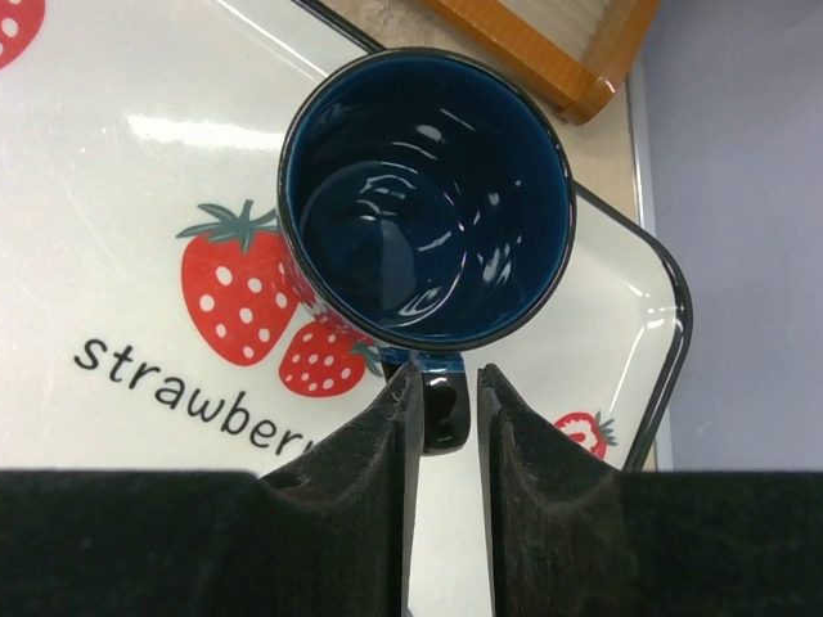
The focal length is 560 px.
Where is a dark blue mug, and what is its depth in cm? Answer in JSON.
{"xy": [427, 211], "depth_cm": 19.7}
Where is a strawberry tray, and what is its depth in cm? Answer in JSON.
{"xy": [102, 352], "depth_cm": 20.2}
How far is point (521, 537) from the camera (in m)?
0.08
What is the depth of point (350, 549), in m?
0.07
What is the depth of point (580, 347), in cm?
26.8
